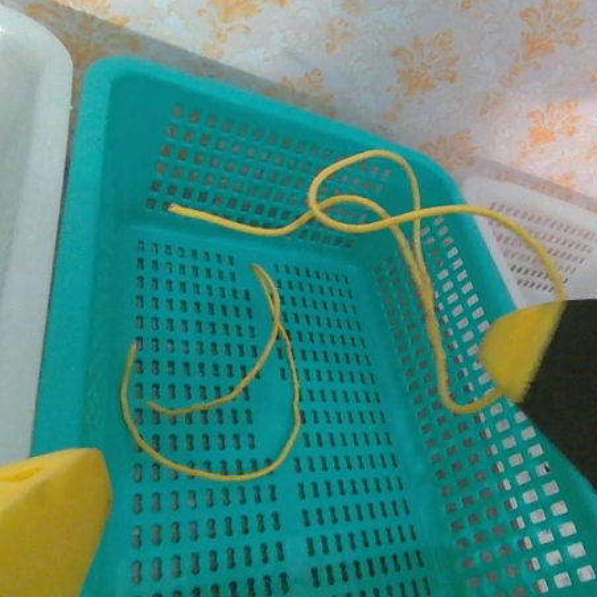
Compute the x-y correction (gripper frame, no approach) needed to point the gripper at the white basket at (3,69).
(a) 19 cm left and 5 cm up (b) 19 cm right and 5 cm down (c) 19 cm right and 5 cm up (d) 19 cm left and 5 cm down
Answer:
a
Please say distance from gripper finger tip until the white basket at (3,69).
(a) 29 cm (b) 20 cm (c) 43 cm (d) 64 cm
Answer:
a
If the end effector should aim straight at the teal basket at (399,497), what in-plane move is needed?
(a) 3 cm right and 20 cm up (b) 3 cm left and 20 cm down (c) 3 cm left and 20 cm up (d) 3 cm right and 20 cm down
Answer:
d
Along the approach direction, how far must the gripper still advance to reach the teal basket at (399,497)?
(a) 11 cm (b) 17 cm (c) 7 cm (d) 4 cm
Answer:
b
